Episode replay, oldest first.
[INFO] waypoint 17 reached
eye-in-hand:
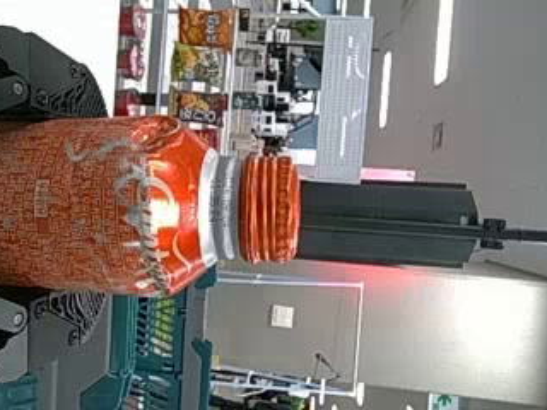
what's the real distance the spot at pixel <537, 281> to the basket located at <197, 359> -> 2.34 meters.
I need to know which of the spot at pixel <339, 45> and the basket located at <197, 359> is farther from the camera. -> The spot at pixel <339, 45>.
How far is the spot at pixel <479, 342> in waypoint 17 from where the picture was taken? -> 2.21 meters.
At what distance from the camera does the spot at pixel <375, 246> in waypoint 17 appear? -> 1.54 meters.
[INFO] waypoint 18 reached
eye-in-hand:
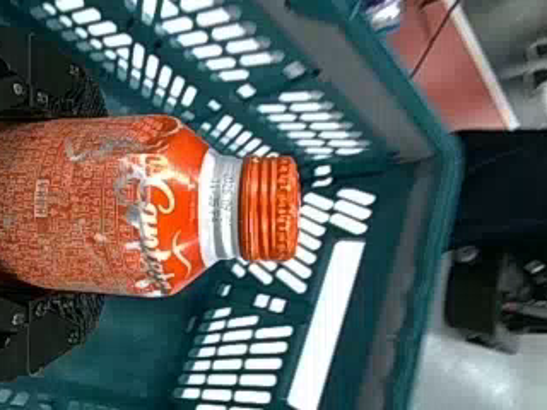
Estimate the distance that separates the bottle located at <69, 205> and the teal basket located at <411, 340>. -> 0.22 meters.
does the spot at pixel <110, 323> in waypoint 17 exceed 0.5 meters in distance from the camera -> Nope.
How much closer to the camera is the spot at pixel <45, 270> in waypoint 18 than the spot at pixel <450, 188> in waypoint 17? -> 1.44 meters.
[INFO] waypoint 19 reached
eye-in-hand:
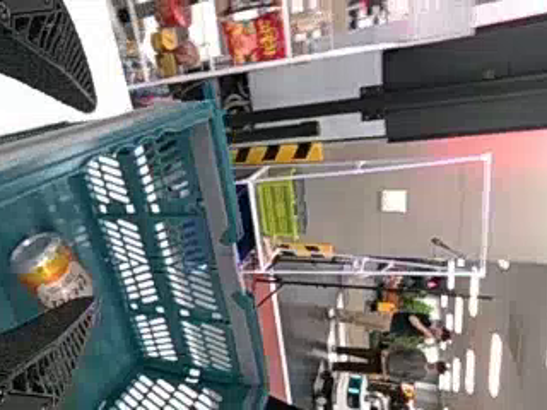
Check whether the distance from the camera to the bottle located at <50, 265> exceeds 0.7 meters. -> Nope.
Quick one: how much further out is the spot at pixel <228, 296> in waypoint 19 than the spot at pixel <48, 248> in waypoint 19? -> 0.09 meters.
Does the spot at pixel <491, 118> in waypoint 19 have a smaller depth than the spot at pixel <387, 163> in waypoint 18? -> Nope.
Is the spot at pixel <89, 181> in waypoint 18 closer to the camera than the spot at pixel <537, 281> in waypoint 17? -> Yep.
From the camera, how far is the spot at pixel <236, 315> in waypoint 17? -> 2.28 meters.
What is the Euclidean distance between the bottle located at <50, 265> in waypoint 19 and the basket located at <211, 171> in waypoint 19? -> 0.22 meters.
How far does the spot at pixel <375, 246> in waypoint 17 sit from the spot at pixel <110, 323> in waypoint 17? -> 1.41 meters.
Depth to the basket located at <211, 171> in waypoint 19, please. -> 0.44 meters.
